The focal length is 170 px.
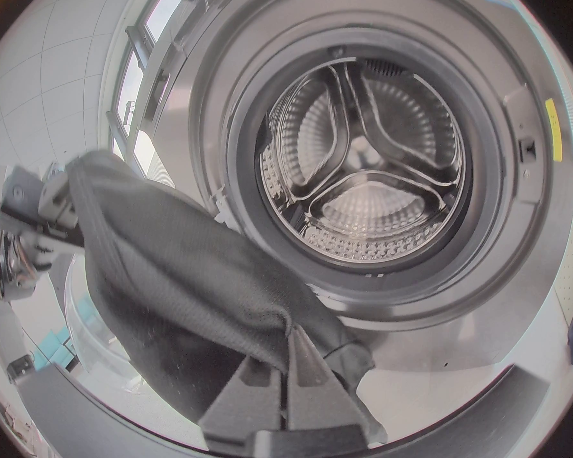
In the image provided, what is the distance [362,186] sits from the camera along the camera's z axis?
42.3 centimetres

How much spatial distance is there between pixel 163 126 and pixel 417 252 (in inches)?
18.31

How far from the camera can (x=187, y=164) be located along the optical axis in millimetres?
249

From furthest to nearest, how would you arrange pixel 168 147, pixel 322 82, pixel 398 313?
pixel 322 82 → pixel 168 147 → pixel 398 313

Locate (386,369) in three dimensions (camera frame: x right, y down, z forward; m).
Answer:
(0.255, 0.347, 0.297)

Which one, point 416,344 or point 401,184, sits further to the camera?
point 401,184

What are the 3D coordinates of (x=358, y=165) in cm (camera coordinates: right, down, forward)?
(18.2, -16.1, 39.1)

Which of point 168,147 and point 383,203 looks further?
point 383,203

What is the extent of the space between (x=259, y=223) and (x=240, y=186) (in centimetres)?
6.8

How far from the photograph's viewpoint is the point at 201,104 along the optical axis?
176mm

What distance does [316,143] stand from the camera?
423 mm

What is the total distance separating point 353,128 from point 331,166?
0.12 meters

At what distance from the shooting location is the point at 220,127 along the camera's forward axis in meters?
0.19

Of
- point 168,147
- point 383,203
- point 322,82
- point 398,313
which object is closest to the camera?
point 398,313

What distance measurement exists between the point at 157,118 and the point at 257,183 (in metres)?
0.23

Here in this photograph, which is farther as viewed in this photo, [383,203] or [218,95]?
[383,203]

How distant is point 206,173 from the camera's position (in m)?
0.24

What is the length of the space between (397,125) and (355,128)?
99mm

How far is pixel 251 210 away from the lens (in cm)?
25.5

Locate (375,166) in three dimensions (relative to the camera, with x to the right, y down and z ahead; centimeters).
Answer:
(22.1, -15.5, 37.4)

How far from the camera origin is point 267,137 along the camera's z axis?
22.9 cm

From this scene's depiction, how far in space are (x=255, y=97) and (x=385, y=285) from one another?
0.942 ft

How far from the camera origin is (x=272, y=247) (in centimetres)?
27.0
